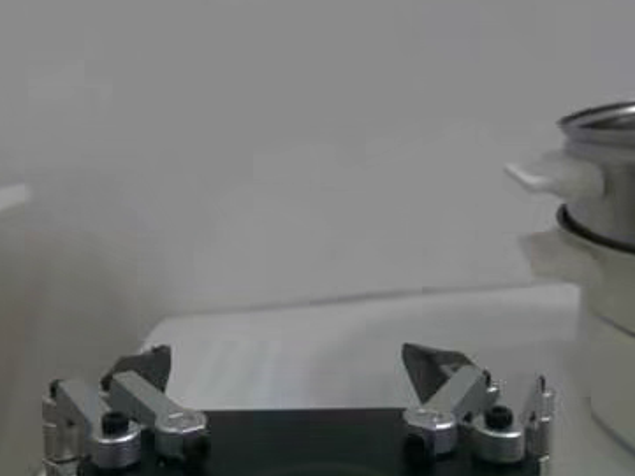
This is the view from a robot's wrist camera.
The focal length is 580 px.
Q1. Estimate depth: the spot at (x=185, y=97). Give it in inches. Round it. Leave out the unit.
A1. 28

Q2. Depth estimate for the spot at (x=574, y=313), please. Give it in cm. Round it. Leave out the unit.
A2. 64

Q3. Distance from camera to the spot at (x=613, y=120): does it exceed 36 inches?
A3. No

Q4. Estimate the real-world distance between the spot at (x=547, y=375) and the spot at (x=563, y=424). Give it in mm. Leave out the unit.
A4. 76

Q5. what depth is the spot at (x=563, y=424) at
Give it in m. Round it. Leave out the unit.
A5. 0.45

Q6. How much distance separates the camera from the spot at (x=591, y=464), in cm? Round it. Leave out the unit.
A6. 41

